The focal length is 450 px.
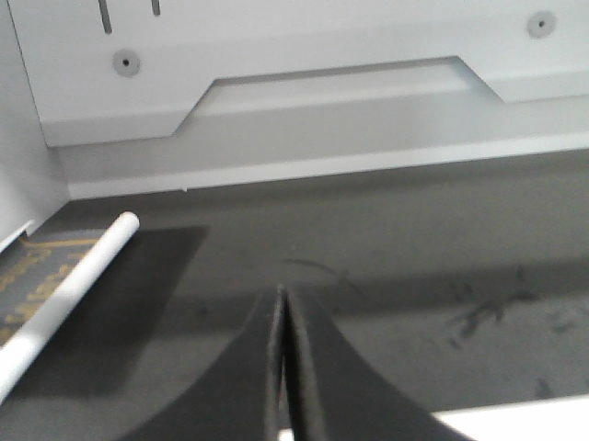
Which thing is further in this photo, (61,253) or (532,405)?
(61,253)

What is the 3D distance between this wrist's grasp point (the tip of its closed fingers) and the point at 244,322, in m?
0.418

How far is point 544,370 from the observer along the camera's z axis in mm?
411

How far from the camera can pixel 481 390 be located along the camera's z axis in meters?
0.395

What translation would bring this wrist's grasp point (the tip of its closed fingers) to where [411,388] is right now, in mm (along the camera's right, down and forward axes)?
(114, 137, 283)

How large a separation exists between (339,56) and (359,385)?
924 millimetres

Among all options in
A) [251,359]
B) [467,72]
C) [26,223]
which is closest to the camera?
[251,359]

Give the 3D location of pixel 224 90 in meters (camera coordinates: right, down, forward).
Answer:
(-0.125, -0.231, 0.955)

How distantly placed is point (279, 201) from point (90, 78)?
0.451 m

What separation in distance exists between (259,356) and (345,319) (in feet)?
1.467

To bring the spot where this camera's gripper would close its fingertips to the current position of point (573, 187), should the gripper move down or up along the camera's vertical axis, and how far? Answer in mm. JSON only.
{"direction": "up", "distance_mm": 52}

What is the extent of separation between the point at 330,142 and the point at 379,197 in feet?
0.673

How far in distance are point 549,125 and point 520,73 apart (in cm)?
14.8

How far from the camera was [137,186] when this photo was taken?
1.023 meters

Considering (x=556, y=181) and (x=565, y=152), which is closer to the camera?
(x=556, y=181)

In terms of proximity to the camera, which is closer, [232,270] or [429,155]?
[232,270]

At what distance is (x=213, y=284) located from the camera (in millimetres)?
609

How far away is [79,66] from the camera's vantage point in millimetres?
904

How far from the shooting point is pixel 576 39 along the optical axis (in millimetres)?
937

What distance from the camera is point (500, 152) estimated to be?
1.030 metres

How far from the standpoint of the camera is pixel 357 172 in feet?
3.360

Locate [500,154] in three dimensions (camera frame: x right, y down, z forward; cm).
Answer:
(49.0, -10.2, 103.1)

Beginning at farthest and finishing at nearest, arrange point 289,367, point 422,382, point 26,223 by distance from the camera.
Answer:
point 26,223 → point 422,382 → point 289,367

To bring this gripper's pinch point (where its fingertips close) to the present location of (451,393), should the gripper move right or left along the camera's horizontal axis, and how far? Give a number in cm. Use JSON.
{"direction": "right", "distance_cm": 14.5}

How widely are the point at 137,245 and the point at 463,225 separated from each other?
1.726 ft

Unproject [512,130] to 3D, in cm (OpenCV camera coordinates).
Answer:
(50.7, -15.3, 101.2)

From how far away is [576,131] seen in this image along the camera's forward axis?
1019mm
